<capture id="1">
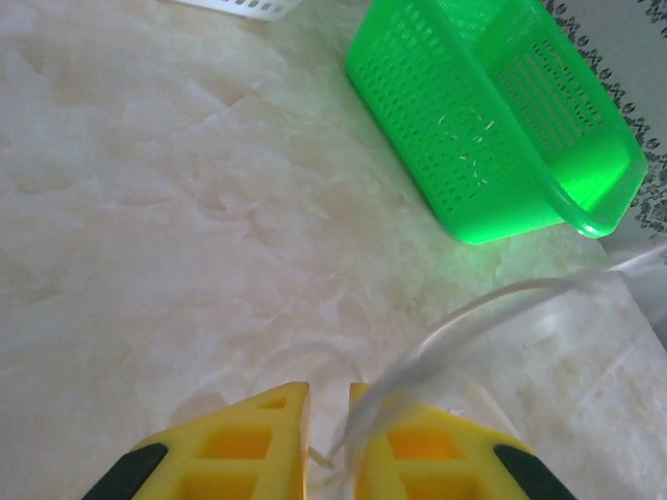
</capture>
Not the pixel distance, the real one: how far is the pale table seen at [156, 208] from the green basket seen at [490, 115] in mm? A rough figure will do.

My estimate is 196 mm.

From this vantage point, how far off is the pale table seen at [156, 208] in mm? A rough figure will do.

The camera is 190 mm from the pale table seen at [156, 208].

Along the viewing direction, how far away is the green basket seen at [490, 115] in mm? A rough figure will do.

I'd estimate 245 mm.

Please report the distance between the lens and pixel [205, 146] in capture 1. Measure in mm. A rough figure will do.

The camera is 223 mm from pixel [205, 146] in capture 1.

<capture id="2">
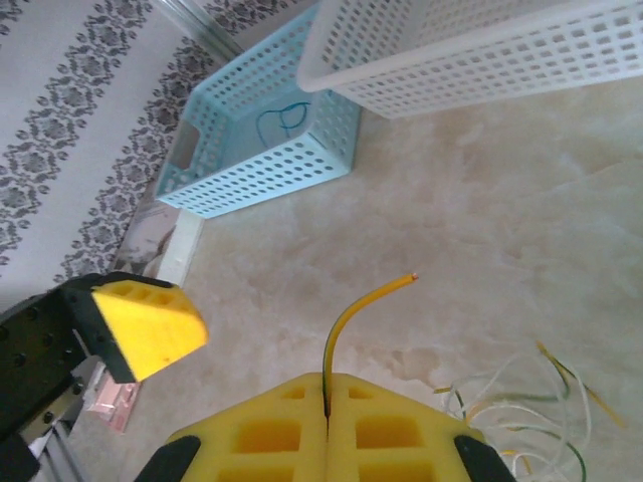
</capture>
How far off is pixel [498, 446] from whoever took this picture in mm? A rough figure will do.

Close to 240 mm.

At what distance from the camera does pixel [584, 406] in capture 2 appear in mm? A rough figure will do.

223 mm or so.

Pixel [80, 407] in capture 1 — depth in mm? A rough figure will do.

Depth: 140 mm.

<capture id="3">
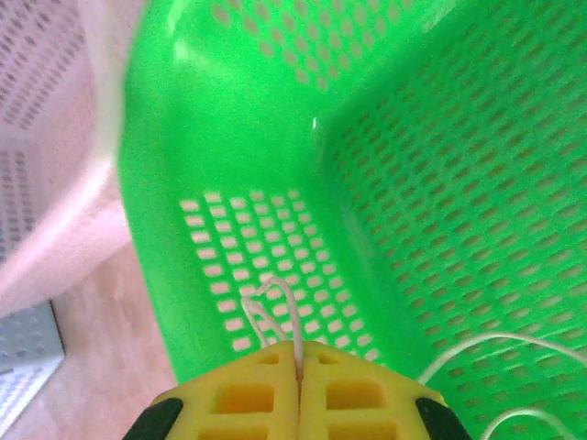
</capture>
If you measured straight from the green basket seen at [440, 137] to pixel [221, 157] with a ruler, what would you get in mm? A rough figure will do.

It's about 99 mm.

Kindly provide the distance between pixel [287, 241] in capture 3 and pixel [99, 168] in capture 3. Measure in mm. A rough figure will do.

Straight line: 84 mm.

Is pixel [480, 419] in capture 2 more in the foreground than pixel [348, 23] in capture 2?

yes

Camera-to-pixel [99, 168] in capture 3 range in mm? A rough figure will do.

139 mm.

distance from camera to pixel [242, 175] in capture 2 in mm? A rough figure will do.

Around 449 mm.

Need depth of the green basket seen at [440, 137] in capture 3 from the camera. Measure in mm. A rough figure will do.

About 163 mm from the camera.

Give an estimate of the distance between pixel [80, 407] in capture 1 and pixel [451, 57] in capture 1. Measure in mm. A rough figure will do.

Roughly 261 mm in a straight line.

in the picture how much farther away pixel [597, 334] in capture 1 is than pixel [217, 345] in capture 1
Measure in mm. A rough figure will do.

Roughly 241 mm farther from the camera.

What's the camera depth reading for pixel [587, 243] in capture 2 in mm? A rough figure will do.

I'd say 255 mm.

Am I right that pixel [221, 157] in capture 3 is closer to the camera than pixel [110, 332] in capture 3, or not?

yes

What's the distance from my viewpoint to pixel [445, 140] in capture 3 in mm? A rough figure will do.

Approximately 162 mm.

